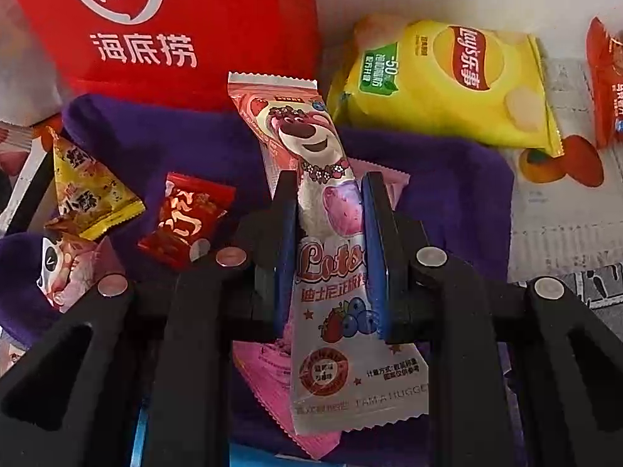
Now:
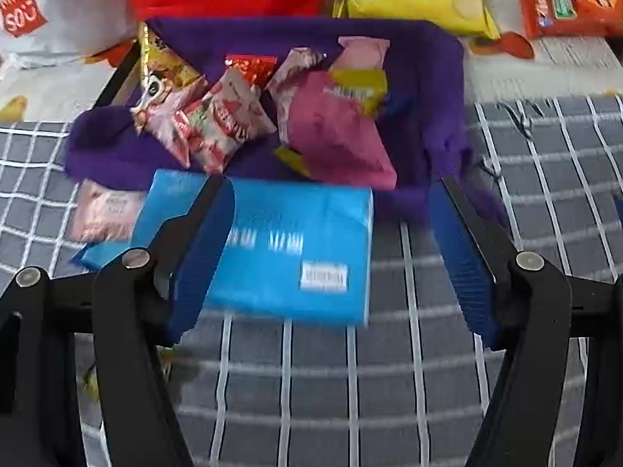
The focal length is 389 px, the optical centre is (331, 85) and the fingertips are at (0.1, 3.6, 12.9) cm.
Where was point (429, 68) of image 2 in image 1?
[465, 220]
